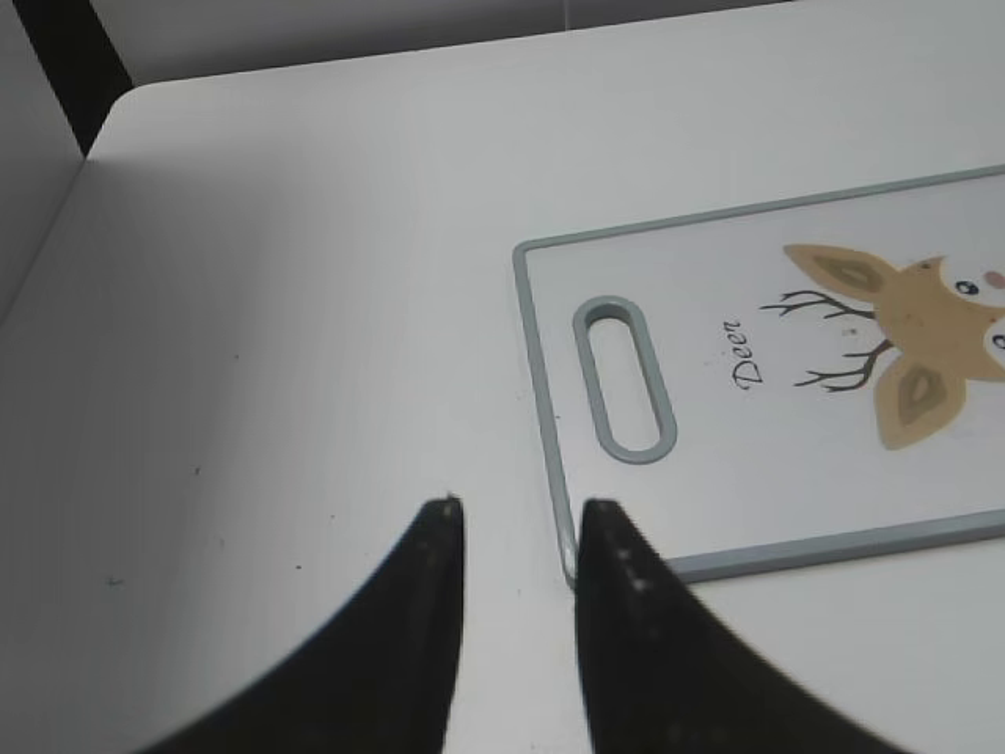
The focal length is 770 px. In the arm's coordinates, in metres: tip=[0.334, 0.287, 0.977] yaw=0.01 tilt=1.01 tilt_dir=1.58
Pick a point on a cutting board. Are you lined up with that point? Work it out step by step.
Cutting board: pixel (754, 519)
Spot straight below the gripper: below the picture
Offset right in the picture ≈ 0.110 m
Offset up in the picture ≈ 0.110 m
Picture right, in the arm's axes = (cos(yaw), sin(yaw)) = (cos(0.01), sin(0.01)) = (1.000, 0.010)
Picture up, in the arm's axes = (-sin(yaw), cos(yaw)) = (-0.010, 1.000)
Move = offset right * picture right + offset up * picture up = 0.110 * (1.000, 0.010) + 0.110 * (-0.010, 1.000) = (0.109, 0.111) m
Target = tip + move = (0.334, 0.287) + (0.109, 0.111) = (0.443, 0.398) m
Length of the move = sqrt(0.109^2 + 0.111^2) = 0.156 m
Lined up (within 0.02 m)? 0.156 >= 0.02, so no
